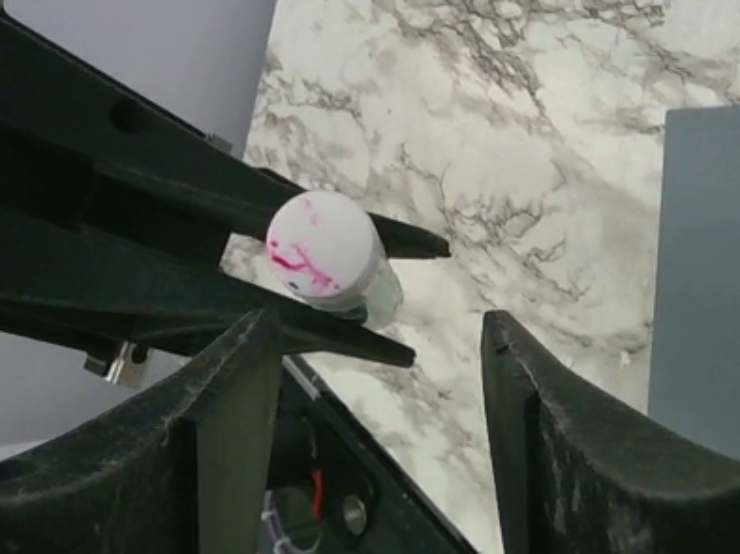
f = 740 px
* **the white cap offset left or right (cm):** left by 1.0
